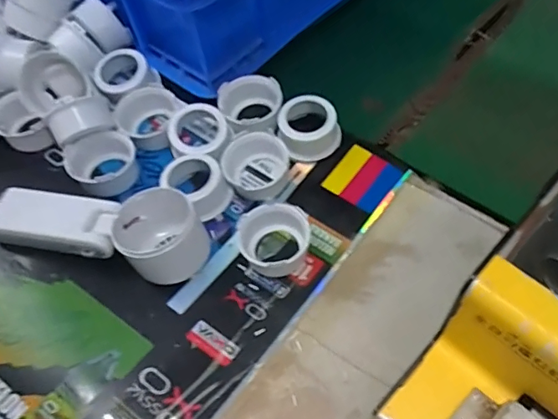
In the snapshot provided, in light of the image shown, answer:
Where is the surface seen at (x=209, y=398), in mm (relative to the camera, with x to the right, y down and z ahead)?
(-46, 126, 328)

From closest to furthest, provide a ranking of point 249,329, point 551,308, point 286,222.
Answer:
point 551,308, point 249,329, point 286,222

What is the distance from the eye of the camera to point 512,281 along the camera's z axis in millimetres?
203

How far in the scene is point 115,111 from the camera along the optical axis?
1.518ft

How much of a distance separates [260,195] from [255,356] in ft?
0.436

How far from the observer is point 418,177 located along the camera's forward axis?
1.374ft

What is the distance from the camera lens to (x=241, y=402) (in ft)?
1.067

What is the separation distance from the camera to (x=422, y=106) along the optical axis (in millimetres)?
470

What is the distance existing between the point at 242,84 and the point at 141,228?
164mm

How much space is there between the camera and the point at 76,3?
510mm

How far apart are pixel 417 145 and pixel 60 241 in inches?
12.14

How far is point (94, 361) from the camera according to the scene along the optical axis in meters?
0.346

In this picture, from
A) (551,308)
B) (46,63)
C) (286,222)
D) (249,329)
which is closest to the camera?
(551,308)

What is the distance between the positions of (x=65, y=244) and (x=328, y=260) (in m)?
0.196

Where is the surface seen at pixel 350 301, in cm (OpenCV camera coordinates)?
(5.4, 6.9, 36.2)

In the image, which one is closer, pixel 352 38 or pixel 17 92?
pixel 17 92

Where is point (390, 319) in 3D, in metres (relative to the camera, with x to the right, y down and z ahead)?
(0.082, 0.080, 0.350)

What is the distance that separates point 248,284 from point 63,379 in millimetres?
138

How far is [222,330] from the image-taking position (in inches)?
14.11

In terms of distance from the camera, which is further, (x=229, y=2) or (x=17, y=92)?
(x=17, y=92)

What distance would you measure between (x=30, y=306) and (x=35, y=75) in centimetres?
19.6

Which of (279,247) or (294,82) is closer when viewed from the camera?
(279,247)

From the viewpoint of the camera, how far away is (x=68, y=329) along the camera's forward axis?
363 mm
